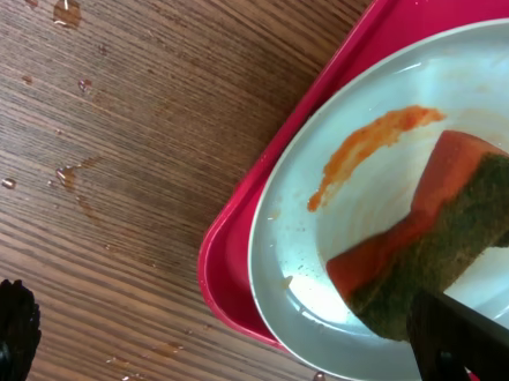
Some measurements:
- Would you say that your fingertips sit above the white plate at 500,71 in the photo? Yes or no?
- No
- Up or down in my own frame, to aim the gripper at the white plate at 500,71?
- Up
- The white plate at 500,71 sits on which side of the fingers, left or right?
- Right
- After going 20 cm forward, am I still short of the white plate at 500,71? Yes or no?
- No
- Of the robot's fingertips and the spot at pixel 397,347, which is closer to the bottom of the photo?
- The spot at pixel 397,347
